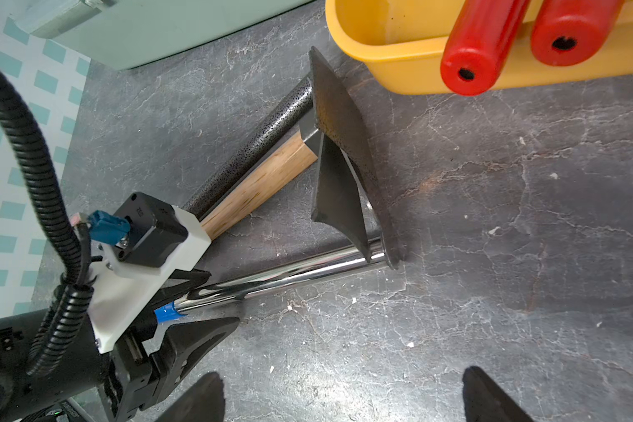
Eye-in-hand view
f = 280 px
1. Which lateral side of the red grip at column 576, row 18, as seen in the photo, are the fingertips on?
left
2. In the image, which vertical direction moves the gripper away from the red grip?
down
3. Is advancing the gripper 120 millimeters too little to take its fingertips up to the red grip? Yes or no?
no
